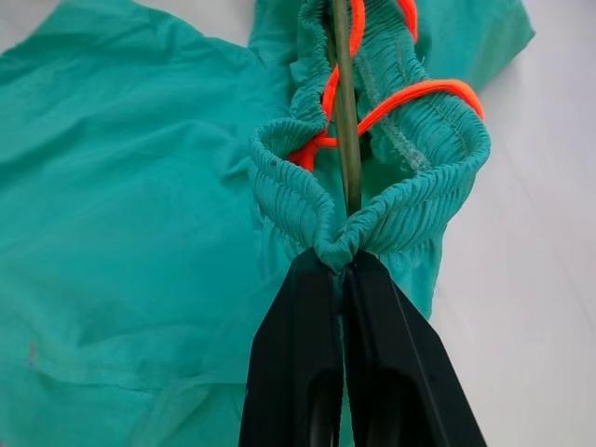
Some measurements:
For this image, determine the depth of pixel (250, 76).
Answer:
I'd say 23.1 centimetres.
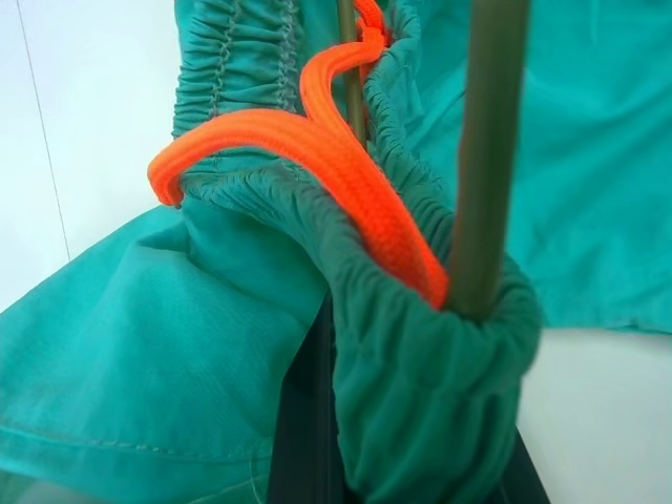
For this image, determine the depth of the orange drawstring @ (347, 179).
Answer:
I'd say 6.0 centimetres.
